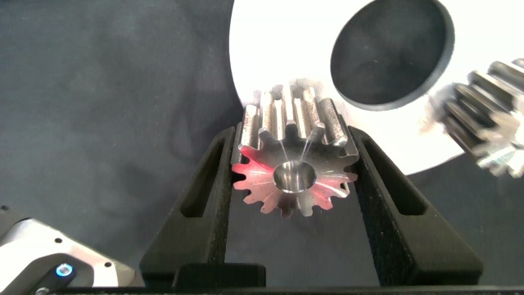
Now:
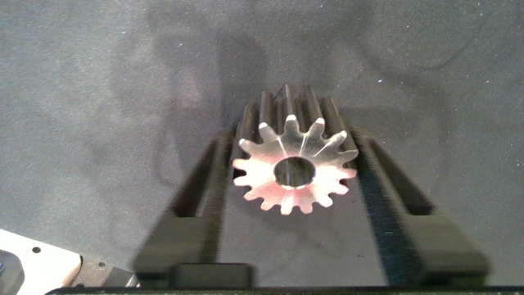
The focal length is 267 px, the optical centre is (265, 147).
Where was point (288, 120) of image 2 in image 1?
moved
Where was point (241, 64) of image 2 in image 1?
[349, 223]
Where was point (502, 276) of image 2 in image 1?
out of view
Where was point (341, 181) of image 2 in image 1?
on the gripper
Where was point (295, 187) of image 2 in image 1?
moved
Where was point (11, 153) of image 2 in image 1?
hidden
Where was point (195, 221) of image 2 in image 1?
on the gripper
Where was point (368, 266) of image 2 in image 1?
out of view
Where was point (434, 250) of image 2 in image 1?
on the gripper
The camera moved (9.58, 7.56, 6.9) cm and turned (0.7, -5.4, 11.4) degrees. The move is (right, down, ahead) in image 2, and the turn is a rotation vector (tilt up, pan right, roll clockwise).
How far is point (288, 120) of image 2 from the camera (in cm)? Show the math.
In image 1: it moved, so can't triangulate
Depth: about 8.8 cm
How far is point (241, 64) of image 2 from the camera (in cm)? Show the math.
In image 1: (349, 223)
Lens distortion: small
Corrected for the turn = (349, 223) rotated by (-0.7, 5.4, -11.4) degrees = (392, 208)
Disparity in x = 392 - 241 = 151 px
Pixels from centre = 392 - 265 = 127 px
Depth = (focal length * move right - pixels from centre * move ahead) / disparity = (267 * 9.58 - 127 * 6.9) / 151 = (2557.86 - 876.3) / 151 = 1681.56 / 151 = 11.1 cm
